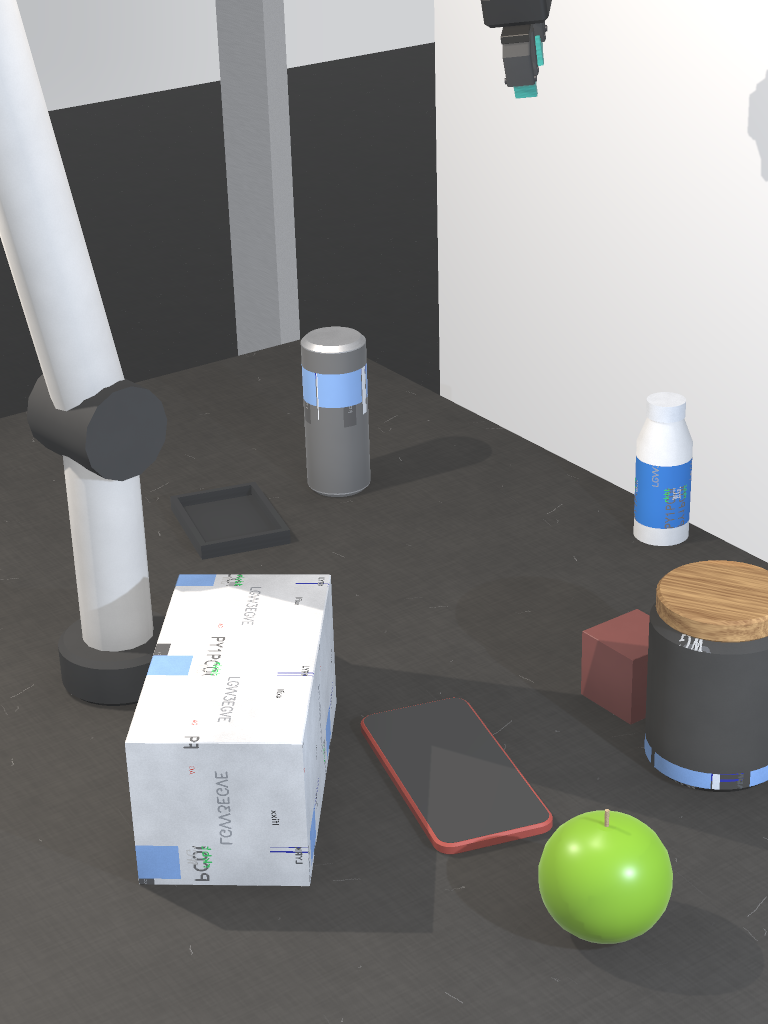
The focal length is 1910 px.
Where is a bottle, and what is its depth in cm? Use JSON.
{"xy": [663, 472], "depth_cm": 146.9}
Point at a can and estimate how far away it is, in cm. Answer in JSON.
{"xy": [336, 411], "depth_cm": 155.5}
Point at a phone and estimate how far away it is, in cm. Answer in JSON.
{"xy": [455, 776], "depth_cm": 120.2}
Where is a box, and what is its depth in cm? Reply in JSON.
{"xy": [234, 732], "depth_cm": 108.5}
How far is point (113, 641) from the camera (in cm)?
129.7
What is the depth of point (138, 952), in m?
1.07
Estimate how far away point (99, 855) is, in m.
1.15
